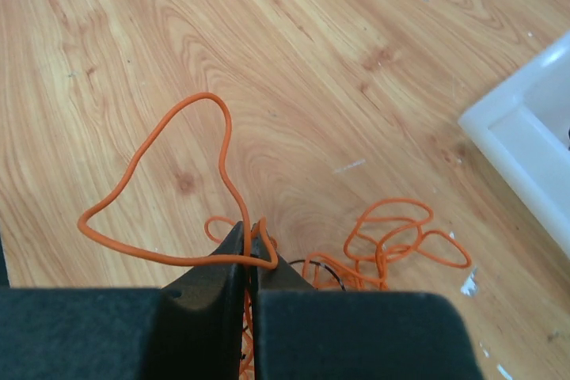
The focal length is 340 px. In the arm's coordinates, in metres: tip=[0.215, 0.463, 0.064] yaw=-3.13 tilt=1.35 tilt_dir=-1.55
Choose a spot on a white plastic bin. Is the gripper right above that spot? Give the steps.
White plastic bin: at (548, 98)
Spot straight below the gripper: (257, 263)
Gap right in the picture ≈ 0.163 m
Gap up in the picture ≈ 0.078 m
Picture right, in the arm's axes = (cos(yaw), sin(yaw)) = (cos(-3.13), sin(-3.13)) = (-1.000, -0.012)
Picture up, in the arm's axes = (-sin(yaw), cos(yaw)) = (0.012, -1.000)
Move = gap right × picture right + gap up × picture up = 0.163 × (-1.000, -0.012) + 0.078 × (0.012, -1.000) = (-0.162, -0.080) m
Goal = tip + move = (0.215, 0.463) + (-0.162, -0.080) = (0.053, 0.383) m
Distance to move = √((-0.162)² + (-0.080)²) = 0.181 m
Lined up (within 0.02 m)? 0.181 ≥ 0.02, so no
